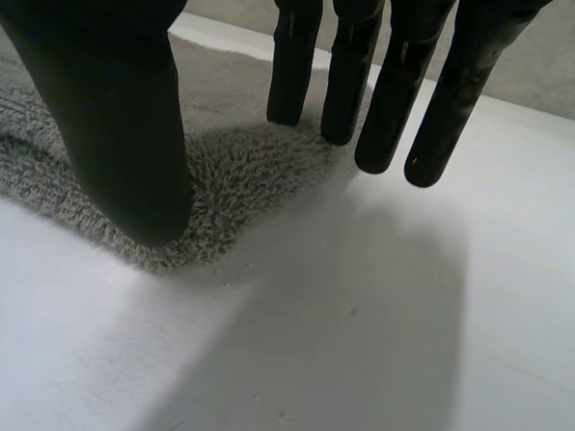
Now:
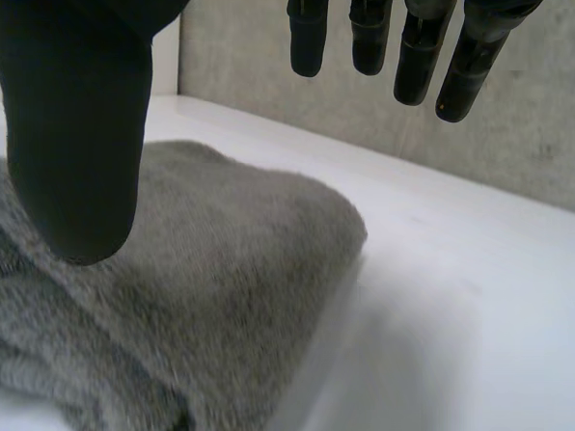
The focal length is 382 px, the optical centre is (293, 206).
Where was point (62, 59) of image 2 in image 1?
on the gripper
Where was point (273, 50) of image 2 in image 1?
out of view
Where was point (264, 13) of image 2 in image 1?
out of view
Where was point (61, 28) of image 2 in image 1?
on the gripper
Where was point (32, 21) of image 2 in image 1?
on the gripper
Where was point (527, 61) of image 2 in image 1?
out of view
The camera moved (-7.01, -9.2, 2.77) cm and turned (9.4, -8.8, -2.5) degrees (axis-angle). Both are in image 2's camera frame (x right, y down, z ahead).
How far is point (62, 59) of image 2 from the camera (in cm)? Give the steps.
Match in image 1: it moves with the camera, so can't triangulate
Depth ~ 6.7 cm
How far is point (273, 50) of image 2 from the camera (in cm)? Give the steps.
Match in image 1: out of view, so can't triangulate
Depth ~ 76.1 cm
